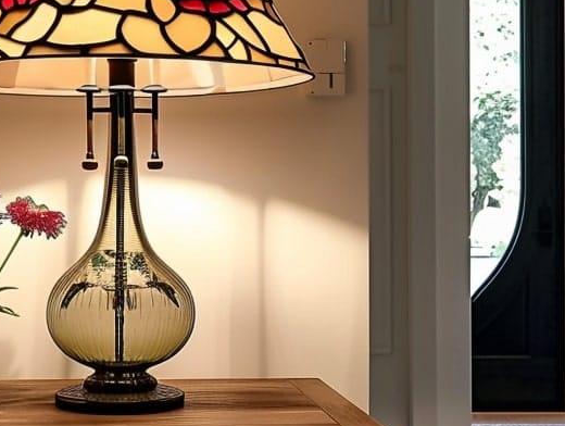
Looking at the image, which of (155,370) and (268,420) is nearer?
(268,420)

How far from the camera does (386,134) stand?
337 cm

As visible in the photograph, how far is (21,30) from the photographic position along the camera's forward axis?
1.30 meters

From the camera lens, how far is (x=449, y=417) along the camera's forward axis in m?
3.36

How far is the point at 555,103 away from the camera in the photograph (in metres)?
5.07

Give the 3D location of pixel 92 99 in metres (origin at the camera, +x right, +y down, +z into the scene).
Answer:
(-0.29, -0.18, 1.69)

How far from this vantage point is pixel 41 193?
73.3 inches

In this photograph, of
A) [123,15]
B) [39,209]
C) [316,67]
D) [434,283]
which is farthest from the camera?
[434,283]

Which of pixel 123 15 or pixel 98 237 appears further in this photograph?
pixel 98 237

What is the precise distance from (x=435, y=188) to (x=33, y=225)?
2.01 m

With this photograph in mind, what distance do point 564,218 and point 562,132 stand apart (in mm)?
386

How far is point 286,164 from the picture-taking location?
1.91 m

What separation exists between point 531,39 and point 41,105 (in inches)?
140

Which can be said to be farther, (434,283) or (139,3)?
(434,283)

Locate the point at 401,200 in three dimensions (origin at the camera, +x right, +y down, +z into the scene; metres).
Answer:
(0.35, -0.04, 3.37)

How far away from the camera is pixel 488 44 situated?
5.04 m

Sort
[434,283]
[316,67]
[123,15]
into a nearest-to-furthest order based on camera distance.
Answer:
[123,15]
[316,67]
[434,283]

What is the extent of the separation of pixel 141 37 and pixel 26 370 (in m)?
0.80

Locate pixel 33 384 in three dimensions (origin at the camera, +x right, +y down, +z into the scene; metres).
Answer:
(-0.39, 0.27, 1.68)

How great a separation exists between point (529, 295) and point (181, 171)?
11.0 ft

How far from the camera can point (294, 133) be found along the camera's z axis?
192 cm

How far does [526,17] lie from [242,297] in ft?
11.4

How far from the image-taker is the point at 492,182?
5.03m
